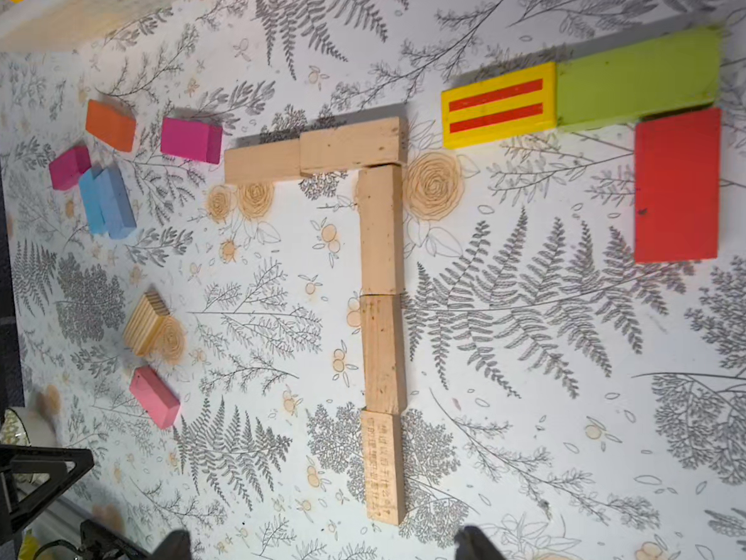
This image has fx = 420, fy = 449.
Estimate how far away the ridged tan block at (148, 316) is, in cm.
44.1
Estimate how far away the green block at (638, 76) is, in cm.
17.8
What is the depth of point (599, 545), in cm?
23.8
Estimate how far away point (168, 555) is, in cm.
8.4
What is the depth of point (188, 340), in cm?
41.1
